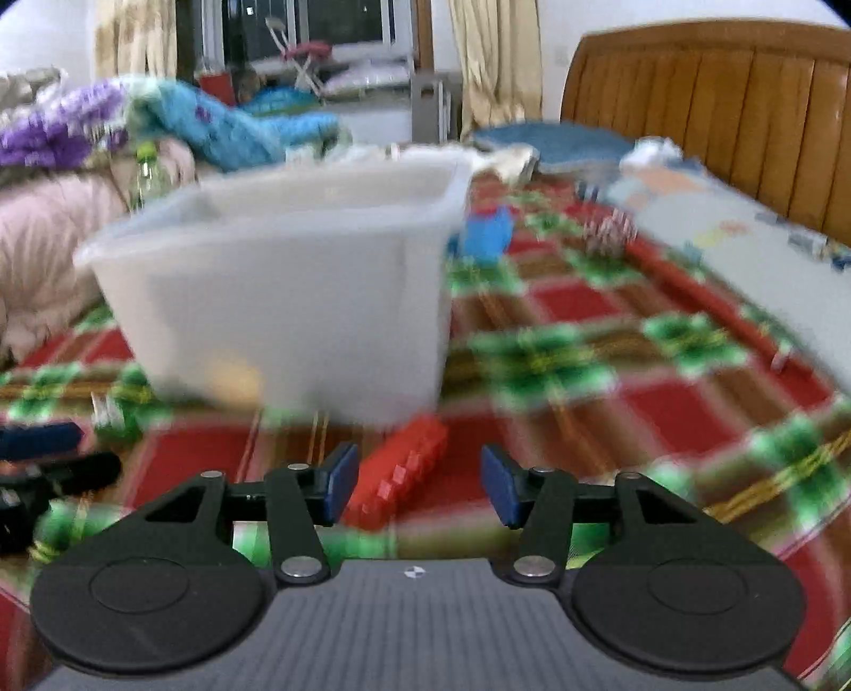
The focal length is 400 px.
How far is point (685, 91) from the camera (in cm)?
68.7
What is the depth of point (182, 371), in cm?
24.4
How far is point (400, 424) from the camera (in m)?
0.24
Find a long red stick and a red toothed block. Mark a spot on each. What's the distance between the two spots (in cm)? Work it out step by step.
Long red stick: pixel (692, 287), depth: about 35.2 cm
Red toothed block: pixel (405, 467), depth: about 19.1 cm
Offset in the image plane: about 33.0 cm
Depth offset = 35.2 - 19.1 = 16.1 cm
Total distance = sqrt(offset in the image plane^2 + depth offset^2) = sqrt(33.0^2 + 16.1^2) = 36.7 cm
